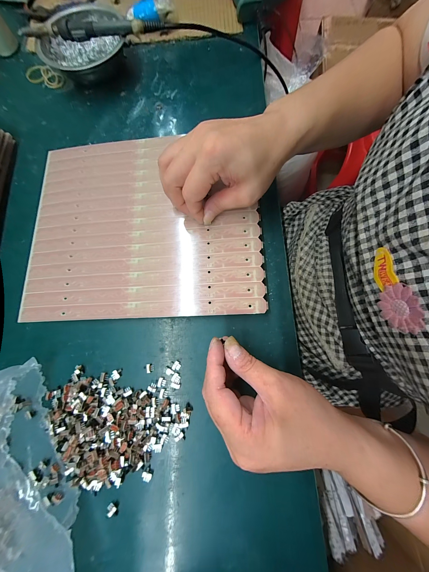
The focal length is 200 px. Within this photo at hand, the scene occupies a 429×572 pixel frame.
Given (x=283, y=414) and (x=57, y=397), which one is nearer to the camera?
(x=283, y=414)

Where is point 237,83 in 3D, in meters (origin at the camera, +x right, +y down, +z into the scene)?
(0.036, -0.313, 0.315)

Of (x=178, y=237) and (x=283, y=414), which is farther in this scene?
(x=178, y=237)

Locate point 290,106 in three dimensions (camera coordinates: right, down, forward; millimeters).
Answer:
(71, -168, 190)

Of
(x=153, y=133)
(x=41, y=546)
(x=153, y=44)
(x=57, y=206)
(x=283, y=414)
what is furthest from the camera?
(x=153, y=44)

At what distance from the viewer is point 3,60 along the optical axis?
32.4 cm

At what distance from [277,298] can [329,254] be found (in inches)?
4.49

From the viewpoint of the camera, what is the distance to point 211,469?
20.2 centimetres

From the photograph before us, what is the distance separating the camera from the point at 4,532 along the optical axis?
188 mm

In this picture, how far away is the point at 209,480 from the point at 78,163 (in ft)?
1.34

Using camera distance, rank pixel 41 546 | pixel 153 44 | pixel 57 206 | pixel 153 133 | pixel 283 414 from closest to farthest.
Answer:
1. pixel 283 414
2. pixel 41 546
3. pixel 57 206
4. pixel 153 133
5. pixel 153 44

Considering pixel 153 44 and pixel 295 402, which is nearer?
pixel 295 402

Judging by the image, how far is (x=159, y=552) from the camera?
0.18m

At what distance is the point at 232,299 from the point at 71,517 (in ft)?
0.82

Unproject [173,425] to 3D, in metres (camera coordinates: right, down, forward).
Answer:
(-0.042, 0.141, 0.206)

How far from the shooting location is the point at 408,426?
257mm

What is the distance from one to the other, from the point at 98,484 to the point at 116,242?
24.7 centimetres

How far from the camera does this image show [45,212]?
0.879ft

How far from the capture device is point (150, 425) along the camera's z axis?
0.673ft

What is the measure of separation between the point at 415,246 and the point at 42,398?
0.36 metres

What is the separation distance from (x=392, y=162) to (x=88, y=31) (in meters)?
0.41

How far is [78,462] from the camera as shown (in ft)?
0.63

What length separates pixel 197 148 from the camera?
175 mm
